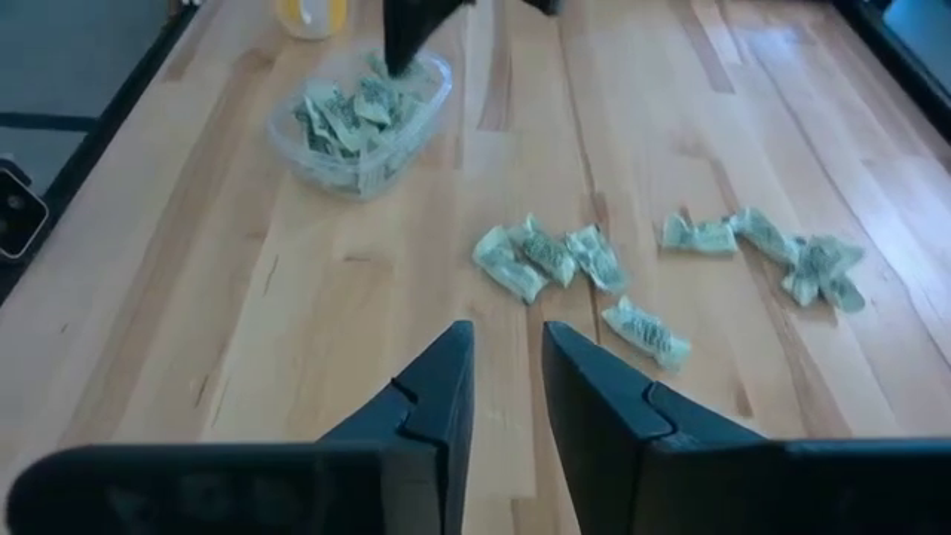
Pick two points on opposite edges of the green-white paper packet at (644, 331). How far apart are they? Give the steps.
True size ≈ 5.1 cm
Endpoints: (613, 308), (682, 359)
Size in pixels = √((682 - 613)² + (359 - 308)²) = 86 px
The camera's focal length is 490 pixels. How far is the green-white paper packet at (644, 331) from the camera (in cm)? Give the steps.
Depth = focal length × true size / size in pixels = 490 × 5.1 / 86 = 29.1 cm
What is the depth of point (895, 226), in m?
0.38
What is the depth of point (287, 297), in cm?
30.5
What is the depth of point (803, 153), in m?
0.42
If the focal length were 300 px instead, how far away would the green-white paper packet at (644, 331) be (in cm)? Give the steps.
Depth = focal length × true size / size in pixels = 300 × 5.1 / 86 = 17.8 cm
